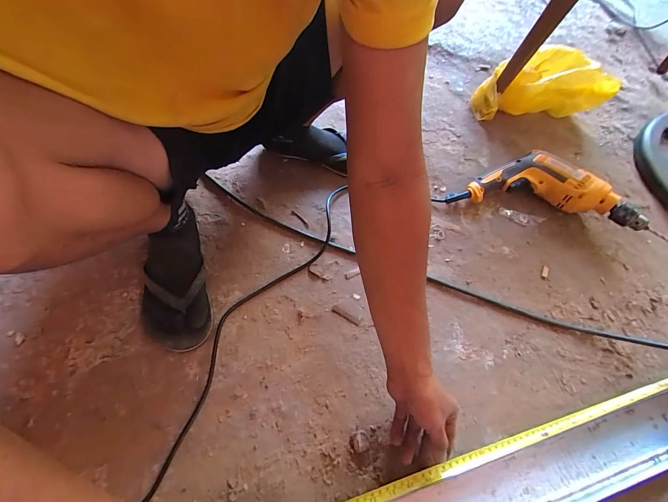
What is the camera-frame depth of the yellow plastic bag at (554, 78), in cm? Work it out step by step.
Edges: (473, 92), (621, 87)
Real size across the view ≈ 36.9 cm
Apparent size = √((621 - 473)² + (92 - 87)²) = 148 px
Focal length ≈ 320 px
Depth = focal length · real size / apparent size = 320 · 36.9 / 148 = 79.8 cm
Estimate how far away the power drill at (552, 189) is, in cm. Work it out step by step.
Edges: (446, 196), (648, 226)
Real size across the view ≈ 41.7 cm
Apparent size = √((648 - 446)² + (226 - 196)²) = 204 px
Depth = focal length · real size / apparent size = 320 · 41.7 / 204 = 65.4 cm
